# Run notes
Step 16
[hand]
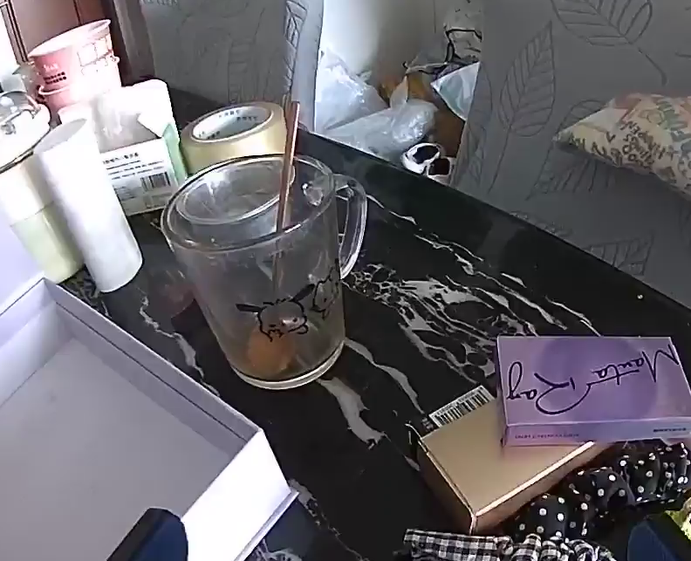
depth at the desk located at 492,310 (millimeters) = 328
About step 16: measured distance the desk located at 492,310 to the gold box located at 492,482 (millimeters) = 147
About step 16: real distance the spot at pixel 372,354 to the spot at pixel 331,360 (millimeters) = 26
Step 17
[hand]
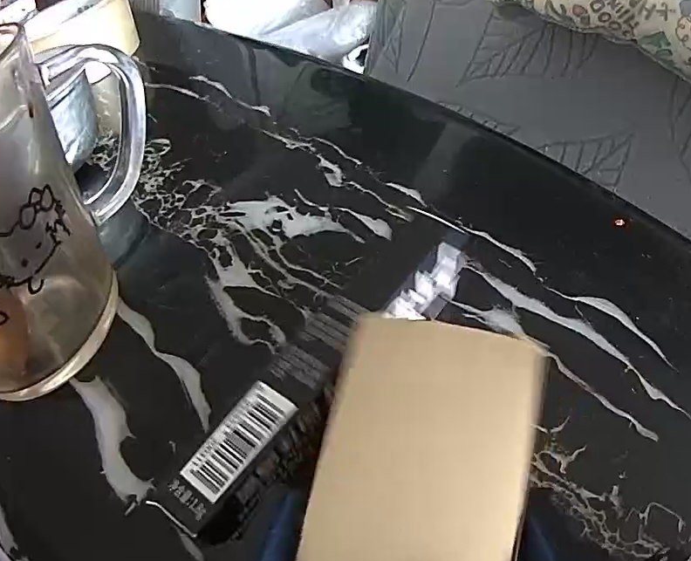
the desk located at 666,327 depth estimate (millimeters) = 165
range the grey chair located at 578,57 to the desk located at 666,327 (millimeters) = 253
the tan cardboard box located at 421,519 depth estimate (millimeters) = 97
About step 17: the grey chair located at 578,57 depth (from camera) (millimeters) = 336
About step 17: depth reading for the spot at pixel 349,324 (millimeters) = 147
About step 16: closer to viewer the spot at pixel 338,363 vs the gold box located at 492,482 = gold box located at 492,482
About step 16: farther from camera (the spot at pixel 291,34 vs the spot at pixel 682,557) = spot at pixel 291,34
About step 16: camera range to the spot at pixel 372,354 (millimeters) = 314
